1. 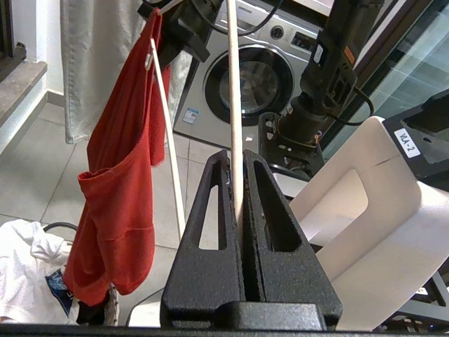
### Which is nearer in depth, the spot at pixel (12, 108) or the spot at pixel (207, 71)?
The spot at pixel (12, 108)

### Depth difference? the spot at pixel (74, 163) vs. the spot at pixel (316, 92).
0.92 meters

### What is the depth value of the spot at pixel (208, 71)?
1.56 meters

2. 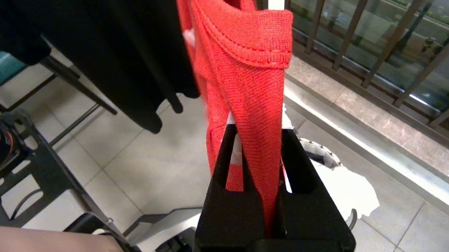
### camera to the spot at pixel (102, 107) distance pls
1.43 meters

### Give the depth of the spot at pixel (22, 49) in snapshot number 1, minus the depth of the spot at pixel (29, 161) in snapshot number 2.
0.84 meters

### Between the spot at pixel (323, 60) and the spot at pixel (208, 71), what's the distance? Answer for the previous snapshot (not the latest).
1.07 meters

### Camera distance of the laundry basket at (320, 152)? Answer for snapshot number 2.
0.94 meters

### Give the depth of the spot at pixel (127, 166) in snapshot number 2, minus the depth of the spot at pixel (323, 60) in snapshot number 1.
0.80 meters

